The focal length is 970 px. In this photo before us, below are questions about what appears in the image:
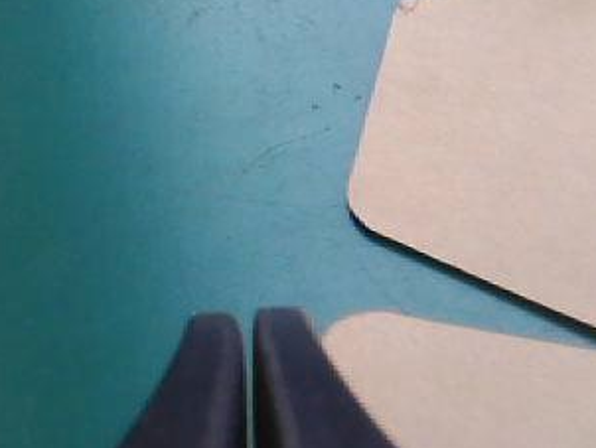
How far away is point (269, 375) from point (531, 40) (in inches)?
12.54

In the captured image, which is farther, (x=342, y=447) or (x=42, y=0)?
(x=42, y=0)

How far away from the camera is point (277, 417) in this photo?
9.3 cm

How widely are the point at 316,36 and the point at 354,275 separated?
4.79 inches

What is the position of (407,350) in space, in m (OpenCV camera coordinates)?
(0.033, 0.038, 0.304)

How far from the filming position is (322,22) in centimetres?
40.5

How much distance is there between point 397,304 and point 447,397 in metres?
0.034

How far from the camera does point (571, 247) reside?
1.069 feet

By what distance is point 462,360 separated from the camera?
0.990 feet

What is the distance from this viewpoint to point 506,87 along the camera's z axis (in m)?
0.374

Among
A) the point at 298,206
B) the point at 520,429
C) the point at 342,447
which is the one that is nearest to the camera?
the point at 342,447

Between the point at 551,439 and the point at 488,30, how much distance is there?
0.176 m

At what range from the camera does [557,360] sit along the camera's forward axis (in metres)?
0.300

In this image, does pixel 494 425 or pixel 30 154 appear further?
pixel 30 154

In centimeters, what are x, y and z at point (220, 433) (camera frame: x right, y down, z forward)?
(-0.7, 1.9, 9.0)

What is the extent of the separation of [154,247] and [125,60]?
0.101 meters

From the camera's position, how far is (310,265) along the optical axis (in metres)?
0.326

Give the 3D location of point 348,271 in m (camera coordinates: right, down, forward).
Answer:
(0.016, 0.015, 0.324)

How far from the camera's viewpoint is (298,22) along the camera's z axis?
0.406m

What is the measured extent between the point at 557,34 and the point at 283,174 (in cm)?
12.9

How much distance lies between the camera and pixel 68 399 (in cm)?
29.9

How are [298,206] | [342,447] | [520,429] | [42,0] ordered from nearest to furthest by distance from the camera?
[342,447] < [520,429] < [298,206] < [42,0]

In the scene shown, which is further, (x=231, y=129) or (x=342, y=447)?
(x=231, y=129)
